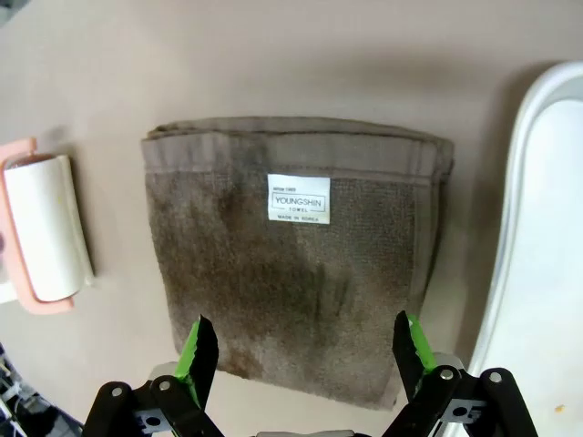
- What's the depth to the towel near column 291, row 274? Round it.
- 18 cm
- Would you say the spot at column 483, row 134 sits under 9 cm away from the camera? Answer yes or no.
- no
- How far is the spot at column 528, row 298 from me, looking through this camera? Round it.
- 15 cm
